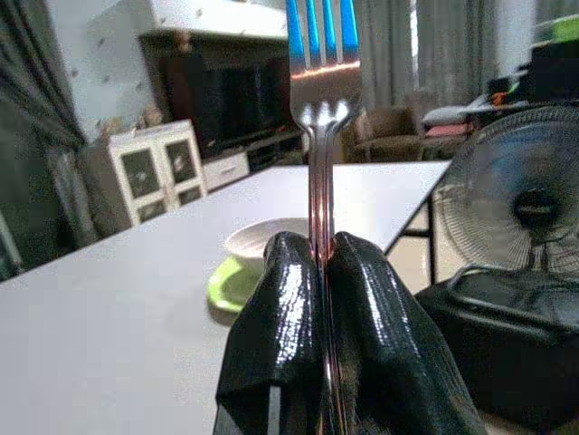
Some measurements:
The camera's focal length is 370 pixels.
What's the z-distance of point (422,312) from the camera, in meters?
0.065 meters

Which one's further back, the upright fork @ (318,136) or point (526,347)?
point (526,347)

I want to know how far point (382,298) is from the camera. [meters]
0.065 meters

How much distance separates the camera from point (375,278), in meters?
0.070 meters

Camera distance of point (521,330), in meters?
0.835 meters

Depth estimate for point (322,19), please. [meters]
0.121 meters

